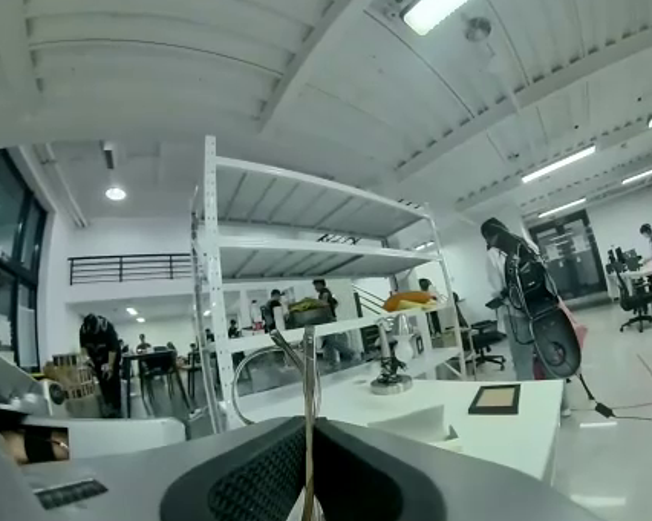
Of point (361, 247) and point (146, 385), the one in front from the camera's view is point (361, 247).
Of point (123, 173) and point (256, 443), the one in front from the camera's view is point (256, 443).
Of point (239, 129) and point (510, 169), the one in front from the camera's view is point (239, 129).
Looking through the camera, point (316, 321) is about 4.5 feet away.
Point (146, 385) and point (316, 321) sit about 10.5 feet from each other.
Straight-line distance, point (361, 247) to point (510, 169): 12.2 feet.
